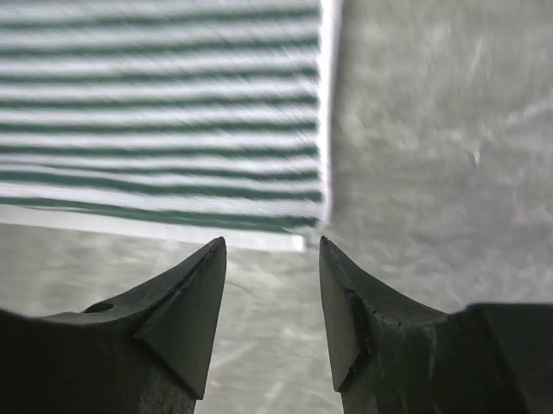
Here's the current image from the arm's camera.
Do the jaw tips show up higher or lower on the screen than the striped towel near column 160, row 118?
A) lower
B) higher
A
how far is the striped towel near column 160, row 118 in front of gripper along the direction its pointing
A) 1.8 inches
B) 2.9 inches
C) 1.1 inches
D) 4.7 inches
D
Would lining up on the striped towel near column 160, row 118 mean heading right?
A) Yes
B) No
B
